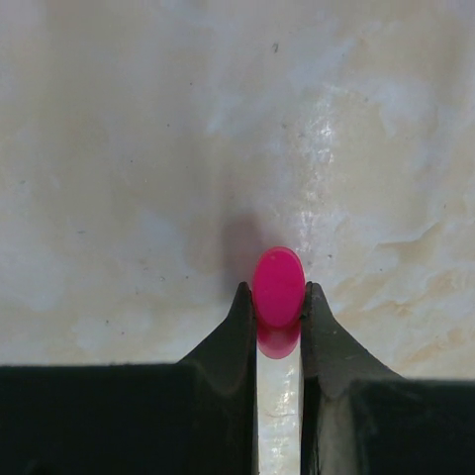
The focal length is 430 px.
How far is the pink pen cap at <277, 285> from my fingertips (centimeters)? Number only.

2.5

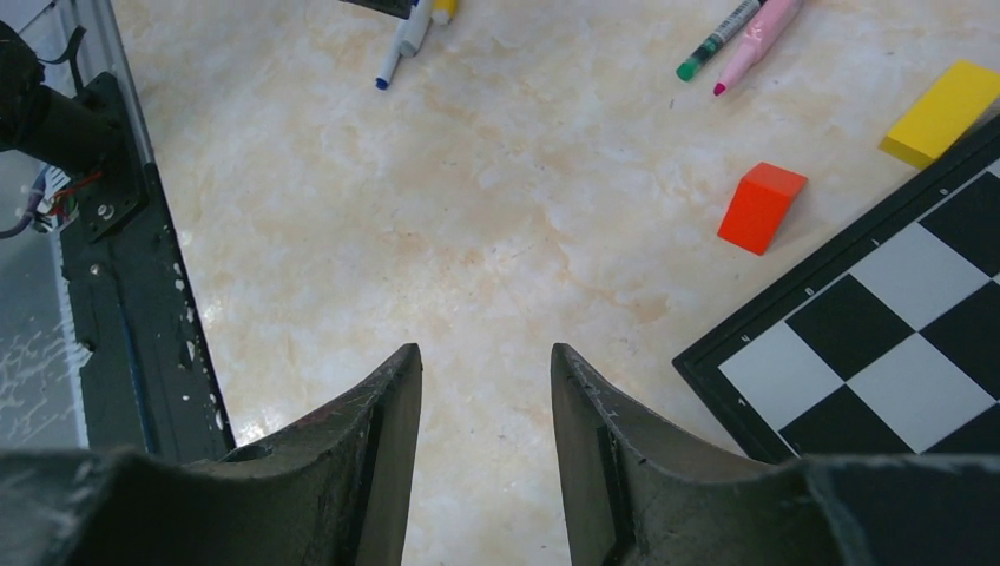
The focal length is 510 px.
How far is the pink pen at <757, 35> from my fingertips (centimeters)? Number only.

25.2

